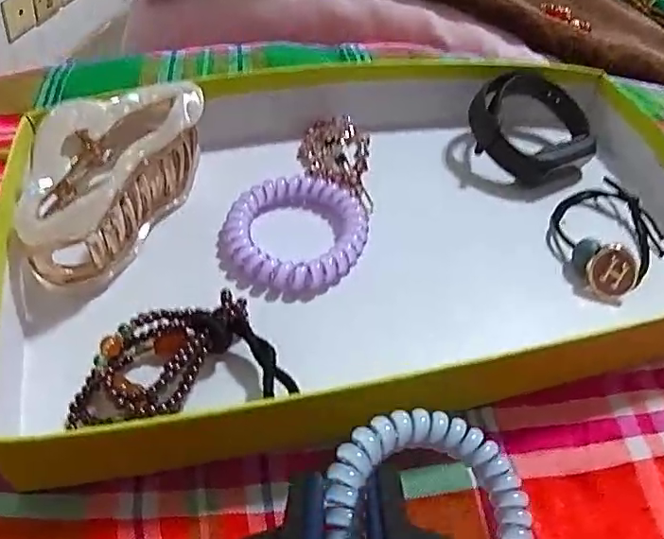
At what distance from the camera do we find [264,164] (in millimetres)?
242

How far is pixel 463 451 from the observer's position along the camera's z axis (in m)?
0.133

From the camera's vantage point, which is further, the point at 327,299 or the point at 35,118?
the point at 35,118

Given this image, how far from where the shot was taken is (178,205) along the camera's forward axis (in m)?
0.220

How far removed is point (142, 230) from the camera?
206 mm

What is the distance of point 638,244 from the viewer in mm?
228

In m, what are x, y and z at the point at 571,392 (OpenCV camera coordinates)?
(0.079, 0.039, 0.178)

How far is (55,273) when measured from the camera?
18.0 cm

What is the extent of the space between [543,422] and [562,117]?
16.6 centimetres

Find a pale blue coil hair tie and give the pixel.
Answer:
[450,470]

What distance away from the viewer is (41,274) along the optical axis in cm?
18.0

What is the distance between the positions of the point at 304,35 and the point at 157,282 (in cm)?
30.1

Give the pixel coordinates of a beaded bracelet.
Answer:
[143, 371]

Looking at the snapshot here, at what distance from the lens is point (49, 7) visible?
1040 millimetres

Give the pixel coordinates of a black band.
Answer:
(531,129)

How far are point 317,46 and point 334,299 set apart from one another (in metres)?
0.180

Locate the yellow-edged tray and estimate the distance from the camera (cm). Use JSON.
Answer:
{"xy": [256, 432], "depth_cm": 14.2}

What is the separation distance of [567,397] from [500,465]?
2.33 inches

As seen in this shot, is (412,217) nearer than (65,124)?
No

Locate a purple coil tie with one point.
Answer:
(294, 237)

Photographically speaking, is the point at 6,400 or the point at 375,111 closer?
the point at 6,400

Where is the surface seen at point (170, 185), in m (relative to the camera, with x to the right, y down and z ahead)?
(-0.060, -0.032, 0.210)
